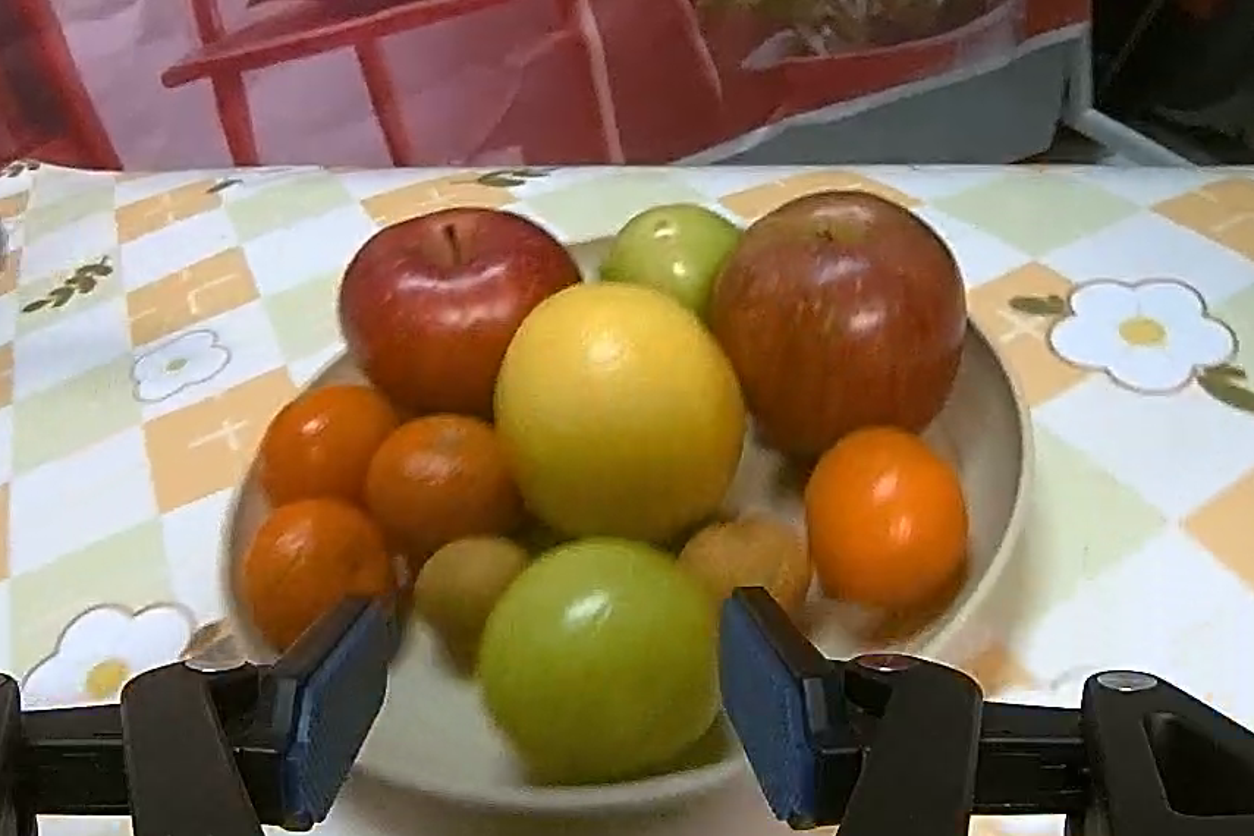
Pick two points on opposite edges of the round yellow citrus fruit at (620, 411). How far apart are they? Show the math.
Real size ≈ 5.6 cm
Edges: (494, 404), (746, 418)
Size in pixels = √((746 - 494)² + (418 - 404)²) = 252 px
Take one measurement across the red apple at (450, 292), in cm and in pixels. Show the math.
Real size ≈ 5.7 cm
Edges: (383, 391), (505, 212)
Size in pixels = √((505 - 383)² + (391 - 212)²) = 217 px
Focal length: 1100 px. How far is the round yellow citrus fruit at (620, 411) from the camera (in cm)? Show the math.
Distance = focal length · real size / size in pixels = 1100 · 5.6 / 252 = 24.4 cm
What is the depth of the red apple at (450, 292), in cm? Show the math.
Distance = focal length · real size / size in pixels = 1100 · 5.7 / 217 = 28.9 cm
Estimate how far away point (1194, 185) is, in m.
0.338
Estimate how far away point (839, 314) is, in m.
0.234
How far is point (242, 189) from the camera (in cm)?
51.6
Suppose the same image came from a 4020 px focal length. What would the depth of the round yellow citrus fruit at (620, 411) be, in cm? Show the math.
Distance = focal length · real size / size in pixels = 4020 · 5.6 / 252 = 89.3 cm
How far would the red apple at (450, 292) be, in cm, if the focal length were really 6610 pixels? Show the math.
Distance = focal length · real size / size in pixels = 6610 · 5.7 / 217 = 173.6 cm
